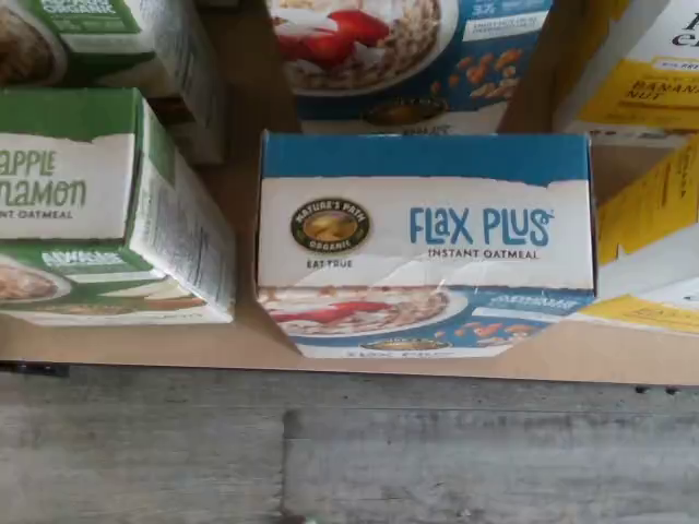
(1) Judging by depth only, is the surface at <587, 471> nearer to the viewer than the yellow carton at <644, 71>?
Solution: no
